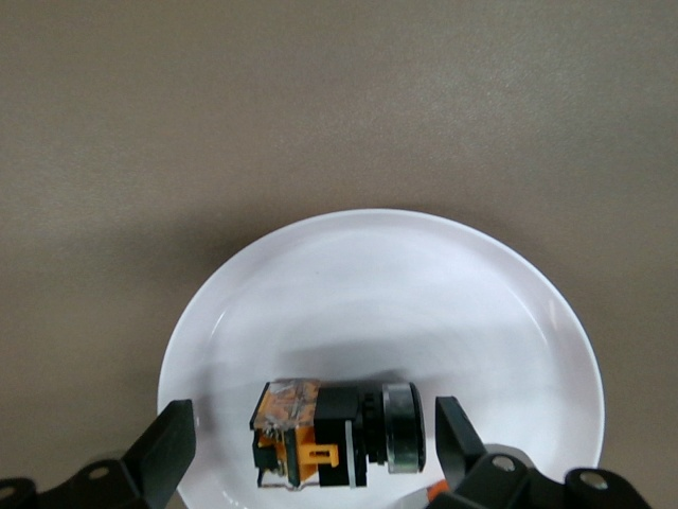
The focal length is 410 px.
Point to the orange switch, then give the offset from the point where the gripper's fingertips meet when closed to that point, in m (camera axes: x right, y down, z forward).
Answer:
[313,433], offset (0.000, 0.008, -0.008)

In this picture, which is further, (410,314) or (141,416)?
(141,416)

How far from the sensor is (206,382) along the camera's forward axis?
0.603 ft

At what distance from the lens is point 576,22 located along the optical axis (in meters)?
0.15

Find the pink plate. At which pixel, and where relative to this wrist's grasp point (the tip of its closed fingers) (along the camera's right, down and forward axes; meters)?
[424,265], offset (0.045, -0.056, 0.004)

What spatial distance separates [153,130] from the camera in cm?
17.2

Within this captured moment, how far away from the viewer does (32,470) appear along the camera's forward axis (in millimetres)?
208

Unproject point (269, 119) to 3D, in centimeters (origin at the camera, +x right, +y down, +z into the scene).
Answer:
(-2.9, -5.6, 16.8)

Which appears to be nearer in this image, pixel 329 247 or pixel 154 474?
pixel 154 474

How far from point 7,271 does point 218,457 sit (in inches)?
5.15

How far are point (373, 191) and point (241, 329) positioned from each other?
83 mm

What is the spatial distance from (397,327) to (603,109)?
0.12 meters

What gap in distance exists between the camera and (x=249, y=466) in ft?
0.63

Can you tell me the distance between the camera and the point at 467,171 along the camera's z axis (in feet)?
0.55

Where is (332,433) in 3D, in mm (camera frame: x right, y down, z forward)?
(-4, 67, 155)

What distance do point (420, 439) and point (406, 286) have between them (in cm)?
6.0

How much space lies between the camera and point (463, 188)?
168 millimetres

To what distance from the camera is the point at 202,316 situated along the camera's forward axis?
17.3cm

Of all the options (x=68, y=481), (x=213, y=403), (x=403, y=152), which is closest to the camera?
(x=68, y=481)
